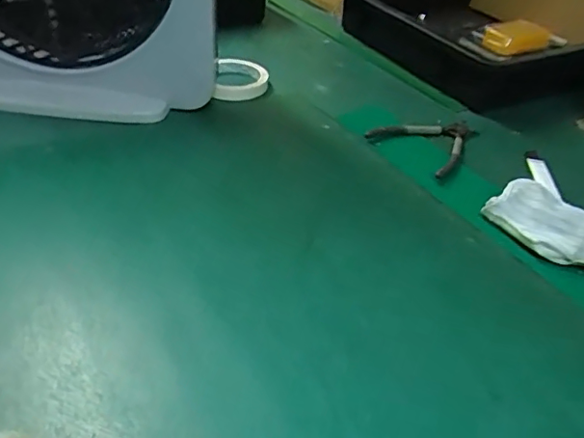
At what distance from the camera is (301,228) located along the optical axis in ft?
1.69

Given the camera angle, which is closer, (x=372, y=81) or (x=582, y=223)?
(x=582, y=223)

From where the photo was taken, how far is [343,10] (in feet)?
3.01

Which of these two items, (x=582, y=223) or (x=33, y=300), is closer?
(x=33, y=300)

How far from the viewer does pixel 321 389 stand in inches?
14.84

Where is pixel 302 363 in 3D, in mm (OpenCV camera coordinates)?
(7, 106, 393)

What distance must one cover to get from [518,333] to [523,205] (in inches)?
5.83

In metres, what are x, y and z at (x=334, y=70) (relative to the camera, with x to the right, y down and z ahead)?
(0.064, -0.220, 0.796)

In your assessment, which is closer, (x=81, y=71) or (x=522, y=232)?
(x=522, y=232)

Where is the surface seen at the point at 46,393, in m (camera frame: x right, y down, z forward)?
(-0.162, 0.115, 0.354)

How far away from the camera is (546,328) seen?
436mm

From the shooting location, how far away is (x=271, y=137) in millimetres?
639

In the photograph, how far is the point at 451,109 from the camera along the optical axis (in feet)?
2.44

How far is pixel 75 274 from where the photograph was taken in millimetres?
447

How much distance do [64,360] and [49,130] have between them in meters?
0.34

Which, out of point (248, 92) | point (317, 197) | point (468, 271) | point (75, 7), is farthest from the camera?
point (248, 92)

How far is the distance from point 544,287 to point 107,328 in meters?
0.37

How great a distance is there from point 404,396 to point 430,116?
0.45 metres

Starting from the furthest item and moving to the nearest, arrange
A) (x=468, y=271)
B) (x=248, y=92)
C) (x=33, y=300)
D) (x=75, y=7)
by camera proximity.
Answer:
(x=248, y=92)
(x=75, y=7)
(x=468, y=271)
(x=33, y=300)

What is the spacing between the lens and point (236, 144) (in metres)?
0.63

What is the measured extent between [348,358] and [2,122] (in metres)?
0.49

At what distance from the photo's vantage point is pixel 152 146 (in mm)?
606

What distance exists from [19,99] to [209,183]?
25.8 centimetres
